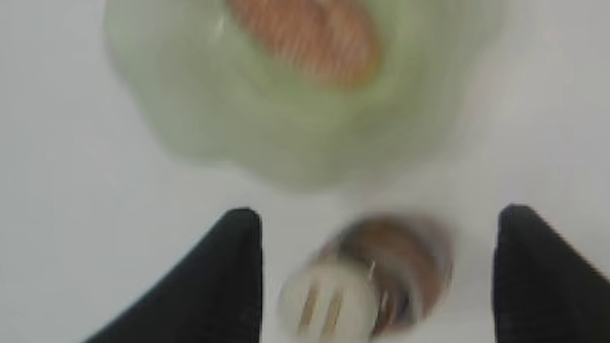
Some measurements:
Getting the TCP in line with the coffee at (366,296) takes zero inches to the left and three inches down.
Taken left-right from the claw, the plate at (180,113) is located four inches to the left.
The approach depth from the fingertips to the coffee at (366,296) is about three inches.
